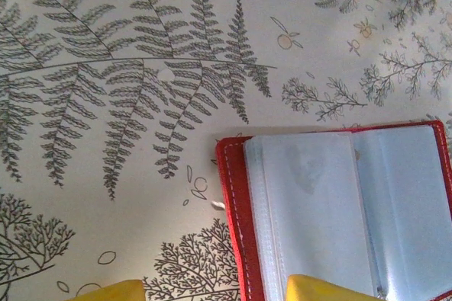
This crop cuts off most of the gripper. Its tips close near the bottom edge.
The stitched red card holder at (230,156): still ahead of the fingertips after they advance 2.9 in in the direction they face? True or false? False.
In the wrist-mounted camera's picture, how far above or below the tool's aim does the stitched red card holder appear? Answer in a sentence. Jog 1.1 in up.
